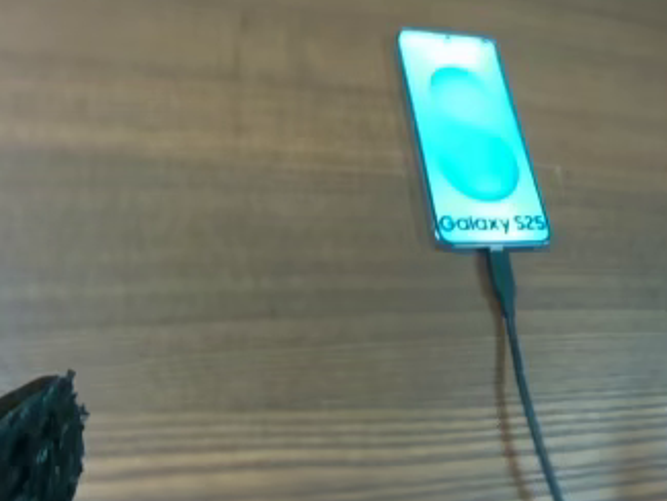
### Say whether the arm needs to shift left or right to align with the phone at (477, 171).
Right.

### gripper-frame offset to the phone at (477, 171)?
Right by 4.1 cm, down by 8.8 cm, forward by 26.7 cm.

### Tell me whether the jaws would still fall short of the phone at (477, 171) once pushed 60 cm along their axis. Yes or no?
No.

